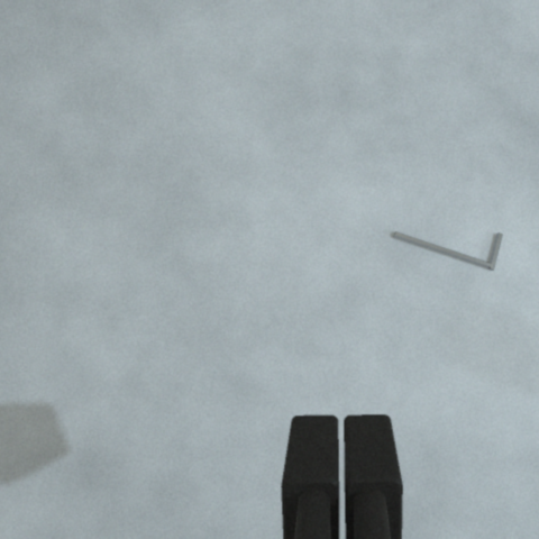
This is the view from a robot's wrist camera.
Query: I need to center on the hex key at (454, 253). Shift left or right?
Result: That's right.
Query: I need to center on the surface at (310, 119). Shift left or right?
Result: That's left.
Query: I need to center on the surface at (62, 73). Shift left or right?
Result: That's left.
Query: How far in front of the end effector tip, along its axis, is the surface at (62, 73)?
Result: Something like 17.6 cm.
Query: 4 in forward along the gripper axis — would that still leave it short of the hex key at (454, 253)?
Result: Yes.
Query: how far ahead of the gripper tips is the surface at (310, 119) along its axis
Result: Around 17.9 cm forward.
